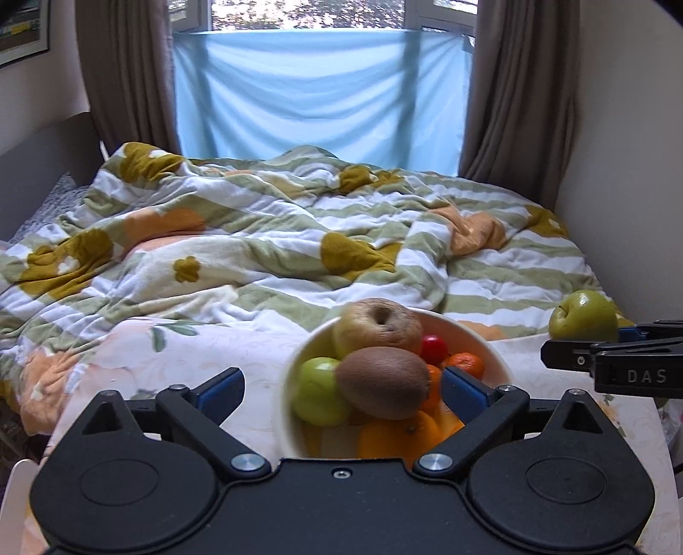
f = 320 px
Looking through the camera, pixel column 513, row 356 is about 30.6 centimeters away.
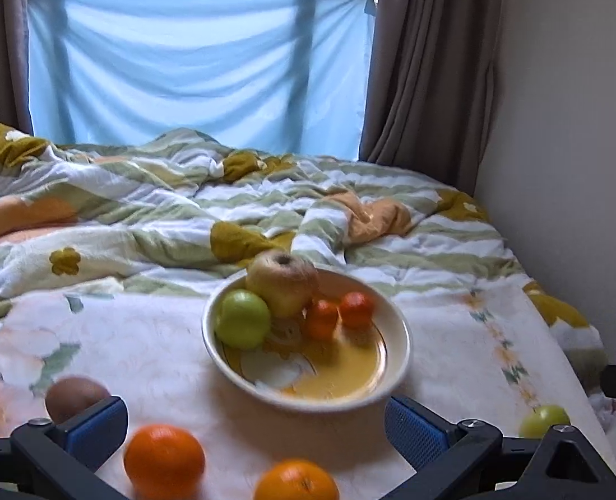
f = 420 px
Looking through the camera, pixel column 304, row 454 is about 29.9 centimeters away.
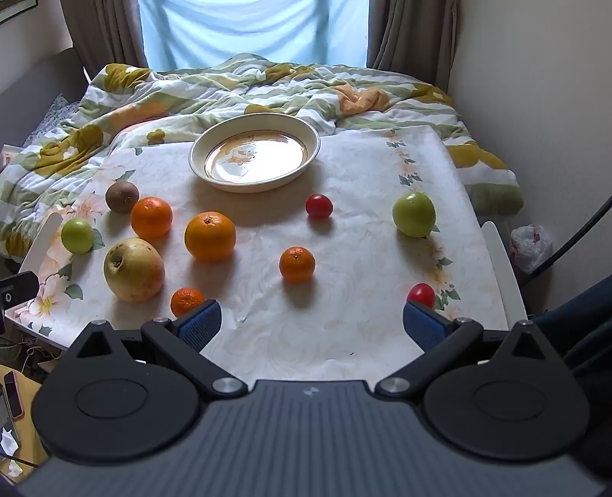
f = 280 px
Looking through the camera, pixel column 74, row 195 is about 67.0 centimeters away.
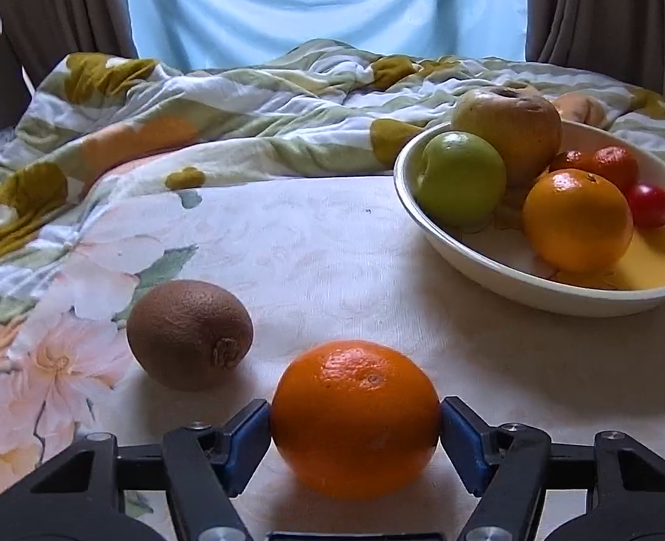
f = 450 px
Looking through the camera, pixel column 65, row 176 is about 76.5 centimeters away.
